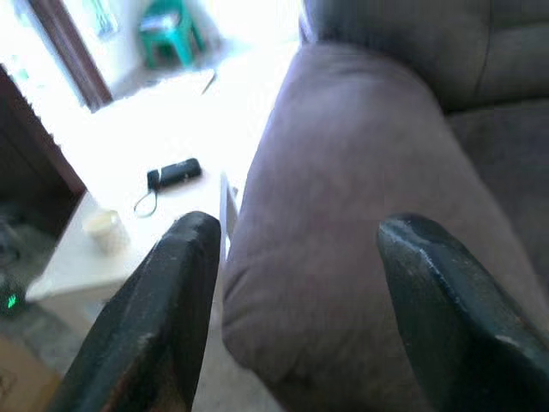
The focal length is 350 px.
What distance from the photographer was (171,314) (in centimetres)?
6.0

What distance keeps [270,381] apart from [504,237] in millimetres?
244

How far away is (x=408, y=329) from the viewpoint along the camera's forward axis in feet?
0.27

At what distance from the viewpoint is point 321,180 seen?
30.9 centimetres

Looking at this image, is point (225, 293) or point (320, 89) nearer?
point (225, 293)

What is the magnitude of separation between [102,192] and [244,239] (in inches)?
26.35

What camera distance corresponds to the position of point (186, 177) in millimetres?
807

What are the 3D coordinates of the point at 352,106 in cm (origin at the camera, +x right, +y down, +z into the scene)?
(9.3, -12.1, 42.2)

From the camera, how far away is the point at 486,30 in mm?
573

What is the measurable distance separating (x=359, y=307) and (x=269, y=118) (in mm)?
321

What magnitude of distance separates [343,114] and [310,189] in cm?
14.5

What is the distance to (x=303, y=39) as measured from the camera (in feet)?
2.31

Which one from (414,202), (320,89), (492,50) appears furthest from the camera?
(492,50)

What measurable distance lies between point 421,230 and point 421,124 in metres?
0.39

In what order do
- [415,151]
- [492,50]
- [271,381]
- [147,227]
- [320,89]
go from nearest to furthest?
1. [271,381]
2. [415,151]
3. [320,89]
4. [492,50]
5. [147,227]

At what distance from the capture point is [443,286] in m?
0.07

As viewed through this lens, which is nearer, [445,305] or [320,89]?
[445,305]

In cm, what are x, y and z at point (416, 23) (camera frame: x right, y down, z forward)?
(23.3, -30.4, 57.5)

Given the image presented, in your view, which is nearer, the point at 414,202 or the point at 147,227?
the point at 414,202

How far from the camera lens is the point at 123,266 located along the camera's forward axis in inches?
25.20

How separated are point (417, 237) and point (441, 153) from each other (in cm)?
34.9

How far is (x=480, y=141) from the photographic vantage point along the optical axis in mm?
547

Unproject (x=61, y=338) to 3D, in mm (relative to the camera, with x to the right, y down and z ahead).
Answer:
(-618, 382, 987)
